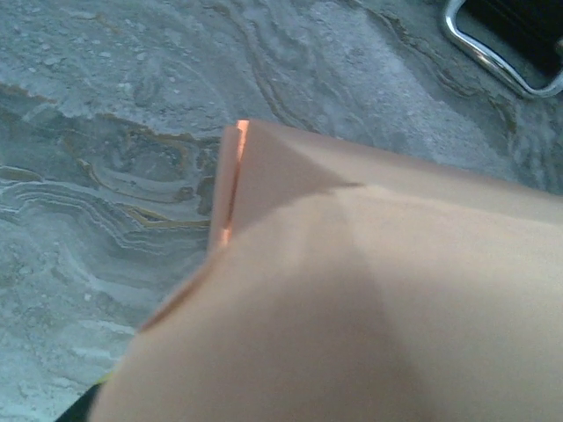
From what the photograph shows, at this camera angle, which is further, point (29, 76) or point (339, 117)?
point (339, 117)

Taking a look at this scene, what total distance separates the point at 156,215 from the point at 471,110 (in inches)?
8.46

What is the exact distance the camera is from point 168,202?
154 mm

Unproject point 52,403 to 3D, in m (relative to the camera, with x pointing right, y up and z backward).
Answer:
(-0.084, -0.069, -0.122)

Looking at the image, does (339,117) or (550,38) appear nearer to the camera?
(339,117)

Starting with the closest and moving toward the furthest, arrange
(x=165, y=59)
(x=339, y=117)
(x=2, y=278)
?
(x=2, y=278), (x=165, y=59), (x=339, y=117)

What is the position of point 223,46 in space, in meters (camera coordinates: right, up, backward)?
(-0.034, 0.089, -0.185)

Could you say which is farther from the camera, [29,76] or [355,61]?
[355,61]

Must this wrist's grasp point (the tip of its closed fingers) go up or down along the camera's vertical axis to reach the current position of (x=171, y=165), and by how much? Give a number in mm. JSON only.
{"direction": "up", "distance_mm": 56}

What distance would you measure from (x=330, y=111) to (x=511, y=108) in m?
0.151

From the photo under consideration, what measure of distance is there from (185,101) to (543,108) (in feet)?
0.871

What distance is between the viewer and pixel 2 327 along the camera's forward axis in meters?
0.124

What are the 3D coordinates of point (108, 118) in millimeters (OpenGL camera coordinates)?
(-80, 42, -156)

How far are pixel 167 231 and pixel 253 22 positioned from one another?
0.426 feet

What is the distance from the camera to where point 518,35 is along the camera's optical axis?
255mm

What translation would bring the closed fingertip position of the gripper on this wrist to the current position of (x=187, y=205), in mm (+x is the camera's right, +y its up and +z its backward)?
(-46, 38, -64)

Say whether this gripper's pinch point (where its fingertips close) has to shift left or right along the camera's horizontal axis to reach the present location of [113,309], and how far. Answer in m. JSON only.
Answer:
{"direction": "left", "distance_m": 0.070}

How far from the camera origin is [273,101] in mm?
186

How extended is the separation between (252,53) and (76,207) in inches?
4.73

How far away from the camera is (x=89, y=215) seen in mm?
142

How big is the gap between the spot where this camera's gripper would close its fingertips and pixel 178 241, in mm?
79

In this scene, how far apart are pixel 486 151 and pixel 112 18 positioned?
0.235 meters

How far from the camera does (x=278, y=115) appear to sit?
0.185m

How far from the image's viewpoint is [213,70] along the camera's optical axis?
0.180 meters

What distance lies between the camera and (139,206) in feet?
0.492

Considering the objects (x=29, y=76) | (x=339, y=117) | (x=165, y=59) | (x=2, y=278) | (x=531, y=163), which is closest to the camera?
(x=2, y=278)

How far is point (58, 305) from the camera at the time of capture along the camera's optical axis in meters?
0.131
